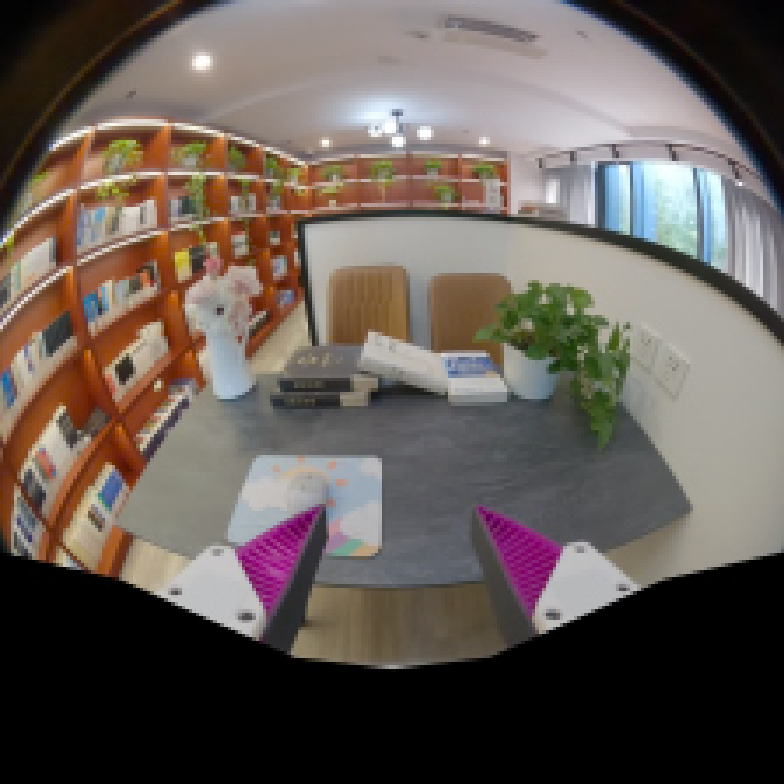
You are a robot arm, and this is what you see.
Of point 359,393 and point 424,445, point 359,393 is higher.
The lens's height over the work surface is 41.1 centimeters.
